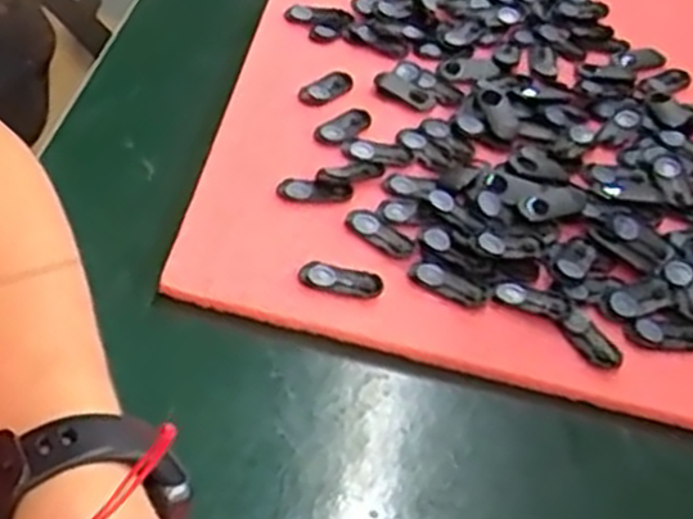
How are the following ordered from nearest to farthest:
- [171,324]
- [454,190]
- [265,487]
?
[265,487] < [171,324] < [454,190]

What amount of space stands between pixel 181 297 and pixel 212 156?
77 mm

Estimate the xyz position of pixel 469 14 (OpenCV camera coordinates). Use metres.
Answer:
(0.066, -0.132, 0.538)

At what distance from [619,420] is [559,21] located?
254 mm

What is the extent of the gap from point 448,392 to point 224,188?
12.2cm

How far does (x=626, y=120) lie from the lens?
0.487 meters

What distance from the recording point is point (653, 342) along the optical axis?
389 millimetres

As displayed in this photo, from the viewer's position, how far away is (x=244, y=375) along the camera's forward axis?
1.166 feet

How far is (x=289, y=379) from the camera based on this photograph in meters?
0.357

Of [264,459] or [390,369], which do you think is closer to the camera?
[264,459]

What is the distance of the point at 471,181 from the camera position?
1.411 feet

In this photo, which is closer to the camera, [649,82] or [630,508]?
[630,508]

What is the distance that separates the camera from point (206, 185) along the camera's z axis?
16.09 inches

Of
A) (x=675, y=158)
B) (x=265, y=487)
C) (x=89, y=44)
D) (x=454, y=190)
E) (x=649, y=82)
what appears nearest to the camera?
(x=265, y=487)

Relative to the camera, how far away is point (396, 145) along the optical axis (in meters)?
0.448

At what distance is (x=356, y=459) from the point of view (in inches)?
13.32

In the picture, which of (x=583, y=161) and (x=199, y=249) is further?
(x=583, y=161)

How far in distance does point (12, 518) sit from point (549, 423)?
20.7 centimetres

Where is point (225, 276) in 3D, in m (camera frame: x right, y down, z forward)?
(-0.046, 0.006, 0.376)

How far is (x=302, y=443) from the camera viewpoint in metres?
0.338

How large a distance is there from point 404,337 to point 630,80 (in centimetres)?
22.6

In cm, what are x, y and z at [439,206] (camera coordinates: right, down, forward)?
(3.8, -2.2, 41.9)

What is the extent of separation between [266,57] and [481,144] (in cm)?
11.5
